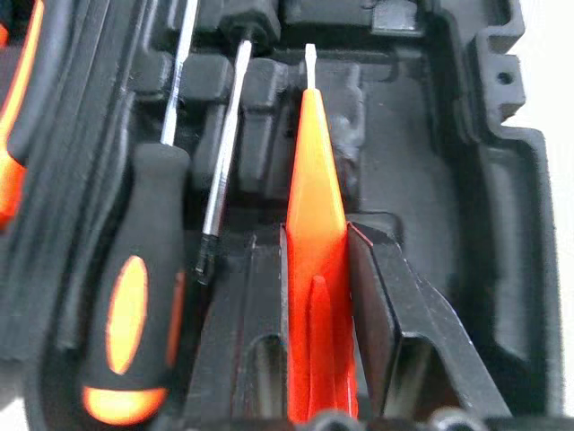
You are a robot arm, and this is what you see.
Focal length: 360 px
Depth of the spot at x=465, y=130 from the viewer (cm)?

The camera is 11.5 cm from the spot at x=465, y=130.

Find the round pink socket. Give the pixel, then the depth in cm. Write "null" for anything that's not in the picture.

null

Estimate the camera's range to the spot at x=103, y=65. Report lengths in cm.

Approximately 12.0 cm.

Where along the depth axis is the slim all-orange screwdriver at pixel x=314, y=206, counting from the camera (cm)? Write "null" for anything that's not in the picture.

The camera is 9.1 cm from the slim all-orange screwdriver at pixel x=314, y=206.

